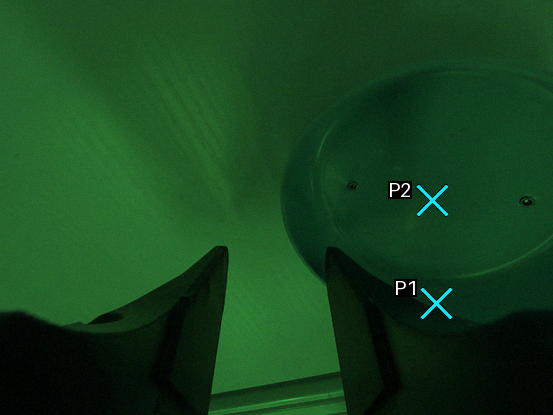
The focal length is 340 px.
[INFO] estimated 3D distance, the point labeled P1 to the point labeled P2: 4.9 cm
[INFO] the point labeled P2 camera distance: 13.8 cm
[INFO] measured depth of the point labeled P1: 15.1 cm
